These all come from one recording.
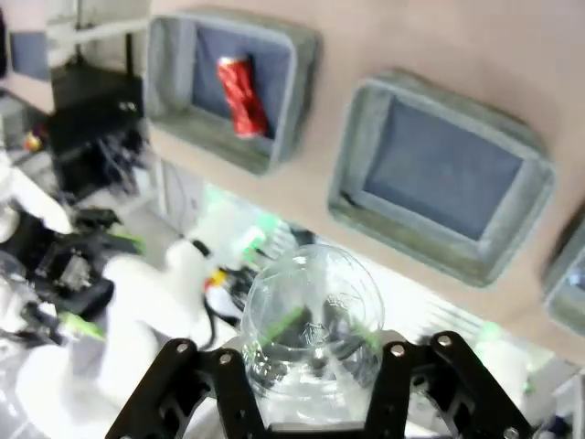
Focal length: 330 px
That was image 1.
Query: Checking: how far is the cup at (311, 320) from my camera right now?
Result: approximately 11.4 centimeters
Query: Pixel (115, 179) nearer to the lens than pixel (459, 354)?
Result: nope
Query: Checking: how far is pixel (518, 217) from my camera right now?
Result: approximately 39.7 centimeters
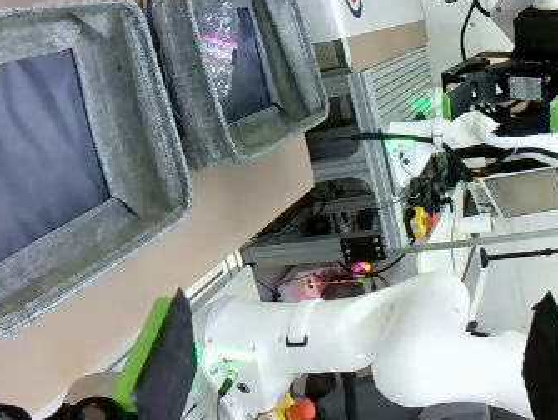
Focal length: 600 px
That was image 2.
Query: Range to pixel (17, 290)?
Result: approximately 47.7 centimeters
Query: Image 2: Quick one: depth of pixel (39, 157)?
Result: approximately 52.3 centimeters
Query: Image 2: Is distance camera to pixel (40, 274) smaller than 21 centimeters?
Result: nope
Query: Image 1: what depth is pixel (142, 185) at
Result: approximately 234.3 centimeters
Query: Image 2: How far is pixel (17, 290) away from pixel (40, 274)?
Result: approximately 3.4 centimeters
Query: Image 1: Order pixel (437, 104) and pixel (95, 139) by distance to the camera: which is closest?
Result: pixel (437, 104)
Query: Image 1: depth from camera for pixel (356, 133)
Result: approximately 46.3 centimeters
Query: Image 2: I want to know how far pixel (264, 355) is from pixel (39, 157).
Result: approximately 49.7 centimeters
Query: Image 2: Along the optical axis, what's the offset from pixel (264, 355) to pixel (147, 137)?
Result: approximately -30.4 centimeters
